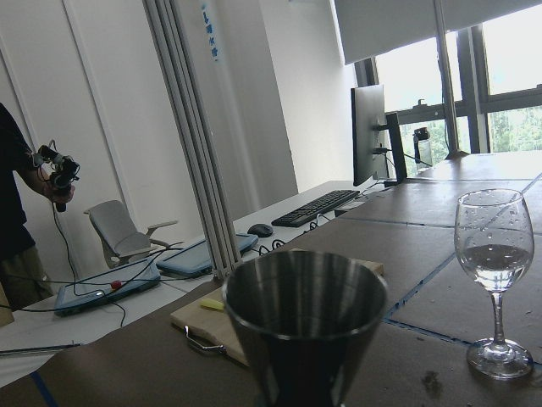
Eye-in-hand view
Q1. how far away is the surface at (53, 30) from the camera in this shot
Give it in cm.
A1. 237.5 centimeters

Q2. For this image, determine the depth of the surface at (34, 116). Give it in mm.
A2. 2323 millimeters

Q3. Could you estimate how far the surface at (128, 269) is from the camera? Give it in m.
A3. 1.219 meters

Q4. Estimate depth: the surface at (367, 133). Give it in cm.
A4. 136.5 centimeters

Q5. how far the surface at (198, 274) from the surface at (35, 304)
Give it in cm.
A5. 48.2 centimeters

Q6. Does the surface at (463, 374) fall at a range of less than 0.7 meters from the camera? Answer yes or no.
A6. yes

